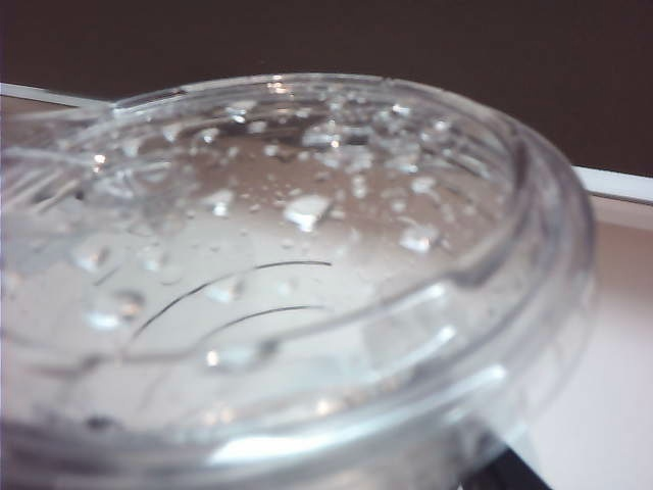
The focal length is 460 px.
**Question:** depth of pixel (553,316)
A. 114 mm
B. 220 mm
**Answer:** B. 220 mm

**Question:** Which sits further from the lens, pixel (596,433) or pixel (626,99)?
A. pixel (596,433)
B. pixel (626,99)
**Answer:** B. pixel (626,99)

**Question:** How much farther off is pixel (40,25) than pixel (630,116)?
A. 110 mm
B. 60 mm
C. 33 mm
D. 200 mm
**Answer:** D. 200 mm

